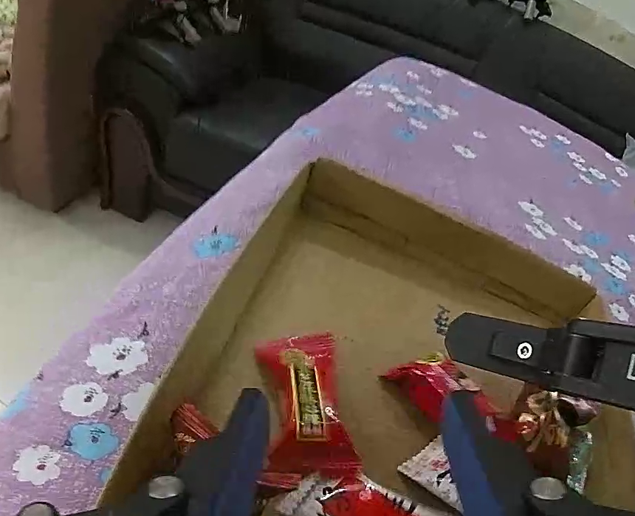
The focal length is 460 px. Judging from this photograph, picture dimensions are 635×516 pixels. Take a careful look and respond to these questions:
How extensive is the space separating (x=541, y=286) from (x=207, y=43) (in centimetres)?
116.6

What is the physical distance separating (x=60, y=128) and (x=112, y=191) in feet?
0.902

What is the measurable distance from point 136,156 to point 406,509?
1228mm

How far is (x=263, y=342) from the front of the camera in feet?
0.650

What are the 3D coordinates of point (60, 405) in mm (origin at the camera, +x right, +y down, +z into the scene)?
(-105, 57, 155)

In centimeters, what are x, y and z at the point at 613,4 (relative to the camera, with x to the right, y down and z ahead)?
(103.1, -93.9, 118.0)

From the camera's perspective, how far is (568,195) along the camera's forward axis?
0.436 meters

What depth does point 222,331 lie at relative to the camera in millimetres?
186

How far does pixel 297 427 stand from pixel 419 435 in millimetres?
64

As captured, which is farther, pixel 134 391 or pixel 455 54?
pixel 455 54

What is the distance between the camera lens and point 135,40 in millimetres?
1032

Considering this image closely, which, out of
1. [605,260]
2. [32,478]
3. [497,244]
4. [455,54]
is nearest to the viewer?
[32,478]

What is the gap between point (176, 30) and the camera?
1.069m

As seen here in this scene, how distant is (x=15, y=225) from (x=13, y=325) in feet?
1.237

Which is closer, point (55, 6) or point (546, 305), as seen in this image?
point (546, 305)

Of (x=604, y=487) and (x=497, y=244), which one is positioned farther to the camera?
(x=497, y=244)

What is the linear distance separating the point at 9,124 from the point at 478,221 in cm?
129.5

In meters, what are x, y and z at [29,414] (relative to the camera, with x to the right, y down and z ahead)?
(-0.117, 0.060, 0.148)

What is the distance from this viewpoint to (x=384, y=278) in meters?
0.251

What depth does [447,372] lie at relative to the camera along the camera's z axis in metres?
0.185

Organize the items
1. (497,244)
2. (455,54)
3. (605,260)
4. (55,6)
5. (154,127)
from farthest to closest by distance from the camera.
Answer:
(455,54), (154,127), (55,6), (605,260), (497,244)

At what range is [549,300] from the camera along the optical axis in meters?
0.259

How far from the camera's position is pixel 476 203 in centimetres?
35.3
